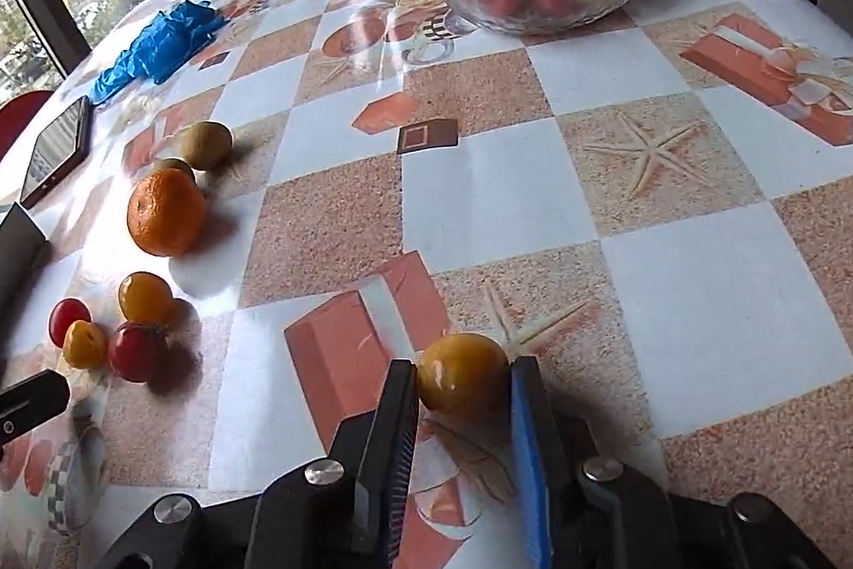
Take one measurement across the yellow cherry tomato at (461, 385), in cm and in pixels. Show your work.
Real size ≈ 2.0 cm
Opposite edges: (459, 418), (465, 332)
Size in the image = √((465 − 459)² + (418 − 332)²) = 86 px
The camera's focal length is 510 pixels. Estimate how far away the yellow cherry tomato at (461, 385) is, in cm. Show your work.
Distance = focal length × real size / size in the image = 510 × 2.0 / 86 = 11.9 cm
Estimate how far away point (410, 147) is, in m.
0.204
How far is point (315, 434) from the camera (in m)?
0.133
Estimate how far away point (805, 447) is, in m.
0.097
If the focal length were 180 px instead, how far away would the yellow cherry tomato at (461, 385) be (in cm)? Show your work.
Distance = focal length × real size / size in the image = 180 × 2.0 / 86 = 4.2 cm
